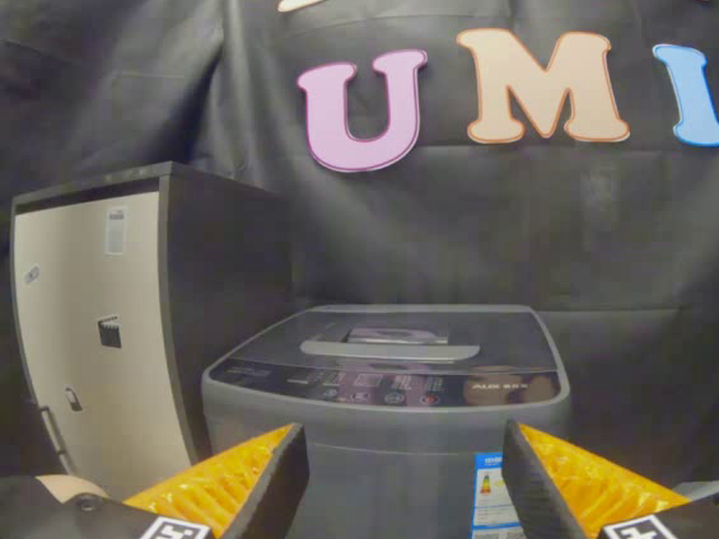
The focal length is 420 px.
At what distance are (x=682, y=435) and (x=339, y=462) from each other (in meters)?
0.843

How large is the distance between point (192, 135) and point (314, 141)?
31.4 centimetres

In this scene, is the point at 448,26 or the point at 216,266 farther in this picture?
the point at 448,26

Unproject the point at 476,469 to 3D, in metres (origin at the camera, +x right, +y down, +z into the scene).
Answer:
(0.096, 0.202, 0.315)

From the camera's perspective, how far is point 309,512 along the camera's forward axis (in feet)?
1.181

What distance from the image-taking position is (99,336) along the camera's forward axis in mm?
410

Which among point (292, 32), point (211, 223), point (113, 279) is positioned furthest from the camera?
point (292, 32)

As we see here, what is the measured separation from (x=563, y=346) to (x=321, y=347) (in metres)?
0.500

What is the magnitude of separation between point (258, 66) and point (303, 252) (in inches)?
21.45

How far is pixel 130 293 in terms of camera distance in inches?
15.34

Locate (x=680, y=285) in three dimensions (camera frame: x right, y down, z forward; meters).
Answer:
(0.623, 0.037, 0.641)

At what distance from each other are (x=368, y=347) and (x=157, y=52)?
91.1cm

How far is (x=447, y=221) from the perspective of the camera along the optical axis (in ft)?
2.578

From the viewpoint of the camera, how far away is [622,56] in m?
0.622

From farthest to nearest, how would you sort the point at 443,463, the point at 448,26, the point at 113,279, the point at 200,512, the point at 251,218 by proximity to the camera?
the point at 448,26
the point at 251,218
the point at 113,279
the point at 443,463
the point at 200,512

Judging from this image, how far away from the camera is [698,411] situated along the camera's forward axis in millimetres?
649

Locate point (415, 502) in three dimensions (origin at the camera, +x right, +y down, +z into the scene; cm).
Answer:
(4.4, 24.9, 32.8)

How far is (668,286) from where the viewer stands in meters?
0.650

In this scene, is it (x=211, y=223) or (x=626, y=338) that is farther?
(x=626, y=338)

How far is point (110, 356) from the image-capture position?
0.410 metres

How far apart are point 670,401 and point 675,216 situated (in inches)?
17.89

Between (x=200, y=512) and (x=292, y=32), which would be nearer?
(x=200, y=512)

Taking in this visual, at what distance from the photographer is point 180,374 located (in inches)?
15.34
